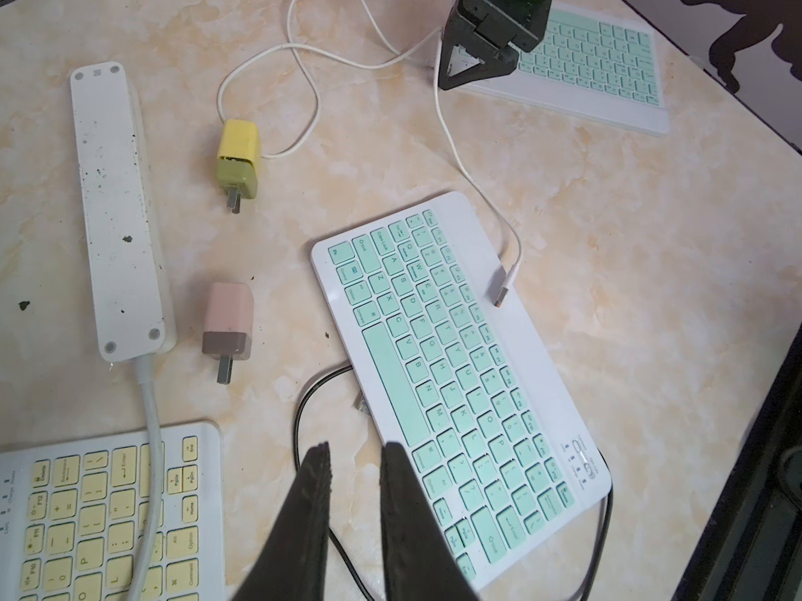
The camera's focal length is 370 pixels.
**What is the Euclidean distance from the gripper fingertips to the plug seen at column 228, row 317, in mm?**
164 mm

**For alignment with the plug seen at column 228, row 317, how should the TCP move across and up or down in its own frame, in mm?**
left by 79 mm and down by 51 mm

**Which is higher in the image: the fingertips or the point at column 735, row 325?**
the point at column 735, row 325

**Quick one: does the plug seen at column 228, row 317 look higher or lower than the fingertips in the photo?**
higher

